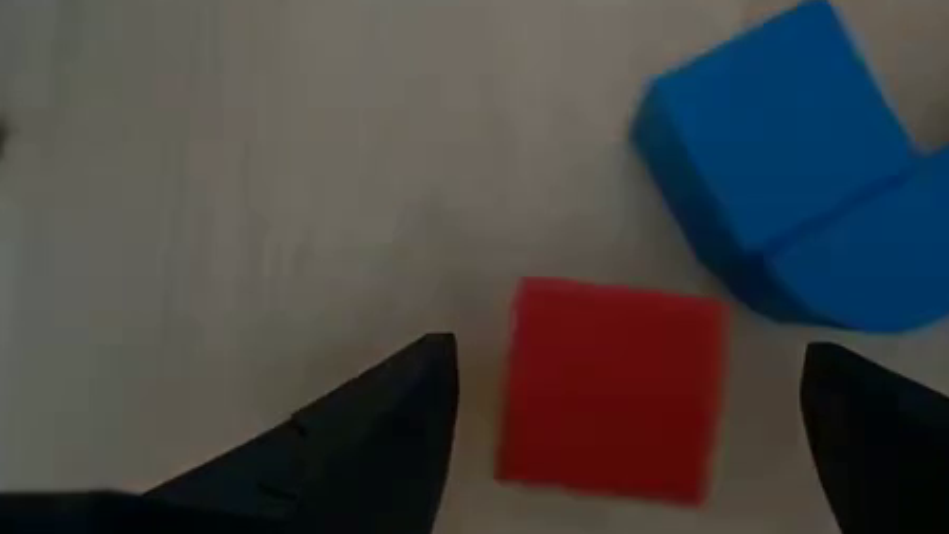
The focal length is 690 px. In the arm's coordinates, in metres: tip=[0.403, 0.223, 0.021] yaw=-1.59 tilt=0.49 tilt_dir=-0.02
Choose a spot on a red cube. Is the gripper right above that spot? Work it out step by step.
Red cube: pixel (614, 391)
Where the gripper would land: (632, 370)
Offset right in the picture: about -0.003 m
Offset up in the picture: about -0.003 m
Picture right, in the arm's axes = (cos(yaw), sin(yaw)) = (cos(-1.59), sin(-1.59)) = (-0.019, -1.000)
Picture up, in the arm's axes = (-sin(yaw), cos(yaw)) = (1.000, -0.019)
Move = offset right * picture right + offset up * picture up = -0.003 * (-0.019, -1.000) + (-0.003) * (1.000, -0.019) = (-0.003, 0.003) m
Target = tip + move = (0.403, 0.223) + (-0.003, 0.003) = (0.400, 0.226) m
Length of the move = sqrt((-0.003)^2 + 0.003^2) = 0.004 m
Lined up (within 0.02 m)? 0.004 < 0.02, so yes
